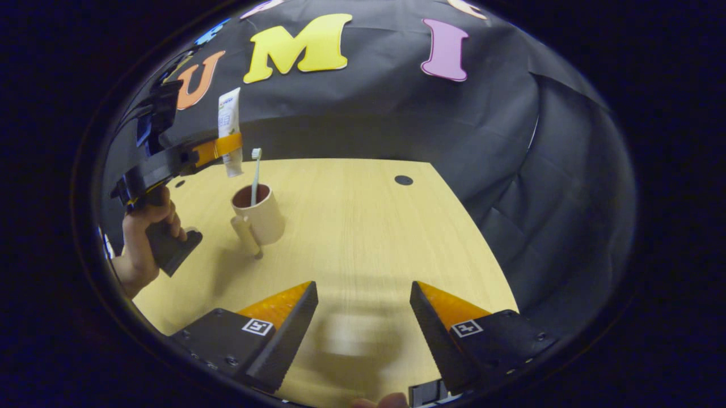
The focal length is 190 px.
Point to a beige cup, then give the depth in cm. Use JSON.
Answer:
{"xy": [261, 219], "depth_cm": 27.4}

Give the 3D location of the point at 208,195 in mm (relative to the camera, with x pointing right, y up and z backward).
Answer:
(-496, 48, -420)

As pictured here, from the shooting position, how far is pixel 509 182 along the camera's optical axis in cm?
57.9

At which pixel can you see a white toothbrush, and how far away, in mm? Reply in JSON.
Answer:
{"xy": [255, 183], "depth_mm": 280}

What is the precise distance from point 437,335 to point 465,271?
9.98 inches

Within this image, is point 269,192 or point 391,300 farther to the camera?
point 269,192

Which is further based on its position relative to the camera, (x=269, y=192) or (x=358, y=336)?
(x=269, y=192)

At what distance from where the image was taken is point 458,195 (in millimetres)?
670

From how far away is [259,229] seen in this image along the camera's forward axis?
0.921ft

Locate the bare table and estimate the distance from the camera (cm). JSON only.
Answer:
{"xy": [368, 226], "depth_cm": 36.7}

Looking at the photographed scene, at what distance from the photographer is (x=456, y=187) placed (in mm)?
651

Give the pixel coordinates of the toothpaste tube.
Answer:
(228,121)

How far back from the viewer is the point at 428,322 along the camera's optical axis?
0.310 ft

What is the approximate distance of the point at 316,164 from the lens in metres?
0.584

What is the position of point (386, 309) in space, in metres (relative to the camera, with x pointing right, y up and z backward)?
(0.033, -0.167, -0.226)

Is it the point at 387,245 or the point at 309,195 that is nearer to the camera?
the point at 387,245

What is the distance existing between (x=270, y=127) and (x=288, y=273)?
0.534 metres

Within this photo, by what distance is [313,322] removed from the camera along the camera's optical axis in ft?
0.664

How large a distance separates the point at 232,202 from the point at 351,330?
29.8 centimetres

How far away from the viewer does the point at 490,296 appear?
0.747ft

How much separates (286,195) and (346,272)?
11.10 inches
